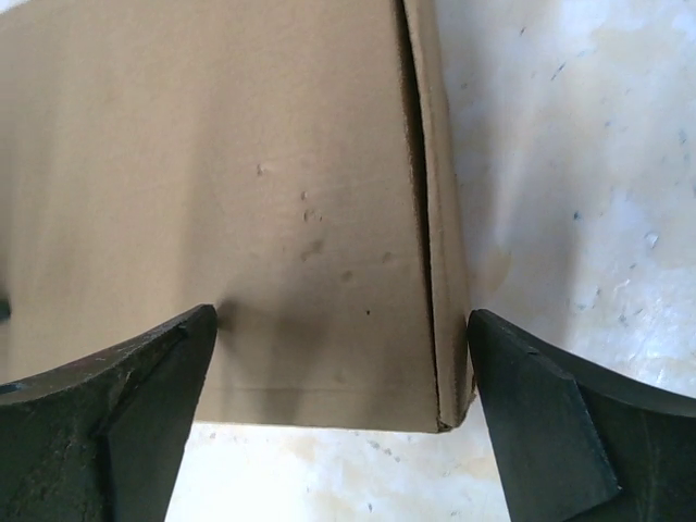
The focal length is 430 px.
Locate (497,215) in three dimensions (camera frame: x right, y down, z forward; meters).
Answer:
(0.061, -0.020, 0.173)

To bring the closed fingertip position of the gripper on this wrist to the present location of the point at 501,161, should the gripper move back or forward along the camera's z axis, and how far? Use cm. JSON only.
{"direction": "forward", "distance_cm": 2.2}

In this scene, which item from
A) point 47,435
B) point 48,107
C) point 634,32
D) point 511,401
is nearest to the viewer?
point 47,435

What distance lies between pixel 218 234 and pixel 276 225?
24mm

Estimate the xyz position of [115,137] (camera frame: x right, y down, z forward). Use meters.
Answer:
(-0.091, -0.050, 0.165)

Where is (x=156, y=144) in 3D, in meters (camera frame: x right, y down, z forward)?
(-0.072, -0.045, 0.158)

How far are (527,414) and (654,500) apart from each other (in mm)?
38

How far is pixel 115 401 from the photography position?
0.086m

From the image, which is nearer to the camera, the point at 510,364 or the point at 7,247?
the point at 510,364

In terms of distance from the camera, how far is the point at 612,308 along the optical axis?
0.522 feet

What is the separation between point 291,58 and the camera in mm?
138

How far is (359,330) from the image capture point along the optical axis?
0.133 m

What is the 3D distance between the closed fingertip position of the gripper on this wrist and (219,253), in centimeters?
4.8

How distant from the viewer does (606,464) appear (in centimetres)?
7.2

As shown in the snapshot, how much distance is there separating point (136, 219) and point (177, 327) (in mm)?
65

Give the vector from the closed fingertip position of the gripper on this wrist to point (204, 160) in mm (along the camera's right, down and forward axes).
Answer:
(-47, -57, 2)

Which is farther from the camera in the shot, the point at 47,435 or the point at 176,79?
the point at 176,79

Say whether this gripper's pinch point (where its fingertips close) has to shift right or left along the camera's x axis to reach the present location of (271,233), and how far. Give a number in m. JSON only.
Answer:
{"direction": "left", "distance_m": 0.022}

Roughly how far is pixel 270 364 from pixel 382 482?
0.312ft

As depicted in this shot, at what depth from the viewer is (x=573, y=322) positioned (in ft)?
0.539

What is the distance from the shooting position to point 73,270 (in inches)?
7.00

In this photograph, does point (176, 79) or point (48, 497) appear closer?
point (48, 497)

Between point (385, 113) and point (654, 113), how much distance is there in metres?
0.102

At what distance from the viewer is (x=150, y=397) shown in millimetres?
101

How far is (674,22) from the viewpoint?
148mm

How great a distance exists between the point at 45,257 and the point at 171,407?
11.8 cm

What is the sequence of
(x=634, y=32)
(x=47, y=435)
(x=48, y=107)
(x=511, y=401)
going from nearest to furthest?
(x=47, y=435) → (x=511, y=401) → (x=634, y=32) → (x=48, y=107)
